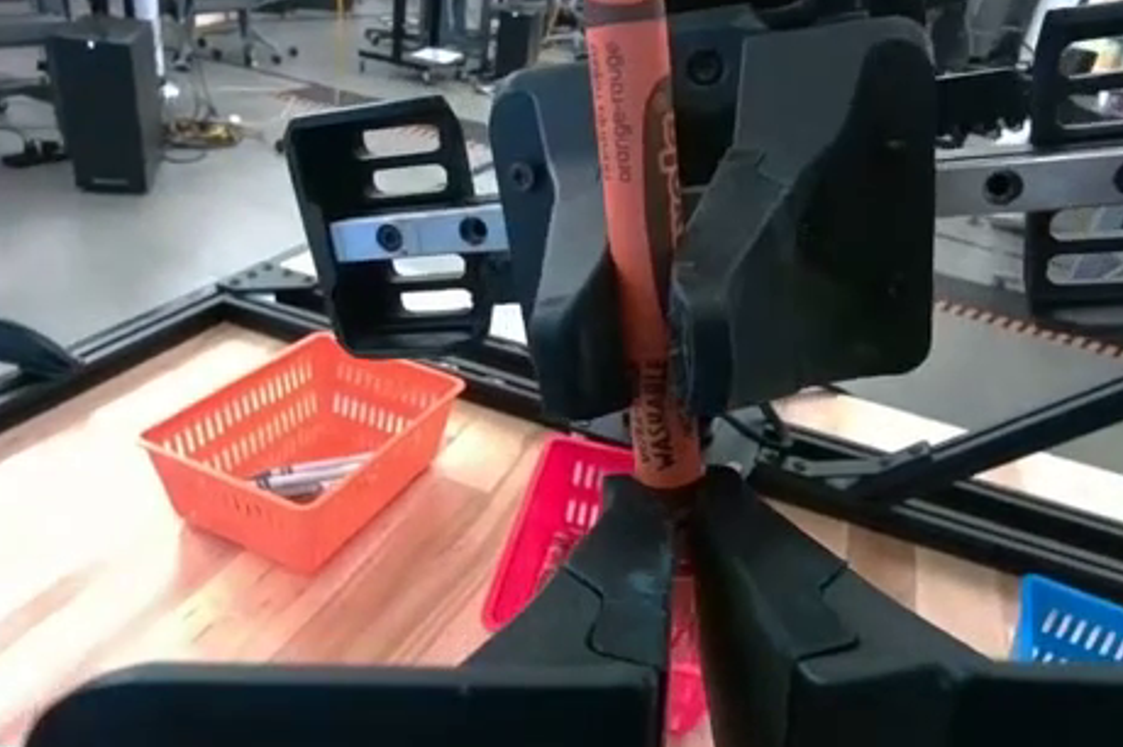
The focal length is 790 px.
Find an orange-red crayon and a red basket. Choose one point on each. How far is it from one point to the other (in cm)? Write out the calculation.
Orange-red crayon: pixel (633, 74), depth: about 8.6 cm
Red basket: pixel (323, 406), depth: about 52.8 cm
Difference across the image: about 20.0 cm
Depth difference = 52.8 - 8.6 = 44.2 cm
Total distance = sqrt(difference across the image^2 + depth difference^2) = sqrt(20.0^2 + 44.2^2) = 48.5 cm
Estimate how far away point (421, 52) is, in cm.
546.2
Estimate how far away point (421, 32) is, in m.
5.74
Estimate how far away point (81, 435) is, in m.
0.48
